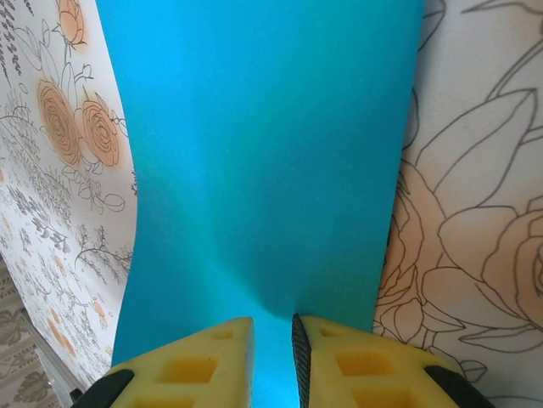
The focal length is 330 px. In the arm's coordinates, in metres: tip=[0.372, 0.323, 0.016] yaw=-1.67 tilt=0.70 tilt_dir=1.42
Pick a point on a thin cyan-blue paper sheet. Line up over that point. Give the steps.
Thin cyan-blue paper sheet: pixel (266, 106)
Spot straight below the gripper: (284, 324)
Gap right in the image ~ -0.003 m
Gap up in the image ~ 0.060 m
Image right, in the arm's axes = (cos(yaw), sin(yaw)) = (cos(-1.67), sin(-1.67)) = (-0.099, -0.995)
Image up, in the arm's axes = (-sin(yaw), cos(yaw)) = (0.995, -0.099)
Move = gap right * image right + gap up * image up = -0.003 * (-0.099, -0.995) + 0.060 * (0.995, -0.099) = (0.060, -0.003) m
Target = tip + move = (0.372, 0.323) + (0.060, -0.003) = (0.432, 0.320) m
Distance to move = sqrt(0.060**2 + (-0.003)**2) = 0.060 m
Lined up before moving (within 0.02 m)? 0.060 >= 0.02, so no
